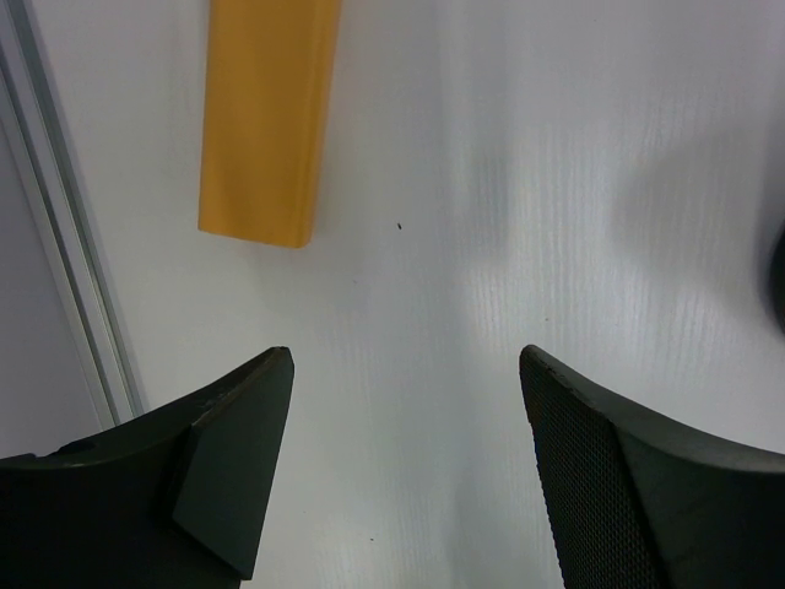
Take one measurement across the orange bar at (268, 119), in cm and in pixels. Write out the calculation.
Real size ≈ 5.2 cm
Opposite edges: (204, 114), (325, 125)
Size in pixels = √((325 - 204)² + (125 - 114)²) = 121 px
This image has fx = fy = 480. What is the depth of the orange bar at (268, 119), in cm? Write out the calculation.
Depth = focal length × real size / size in pixels = 480 × 5.2 / 121 = 20.6 cm
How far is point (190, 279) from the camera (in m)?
0.258
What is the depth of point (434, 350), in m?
0.261
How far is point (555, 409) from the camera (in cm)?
11.4
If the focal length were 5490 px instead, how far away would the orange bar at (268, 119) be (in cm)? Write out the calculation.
Depth = focal length × real size / size in pixels = 5490 × 5.2 / 121 = 235.9 cm
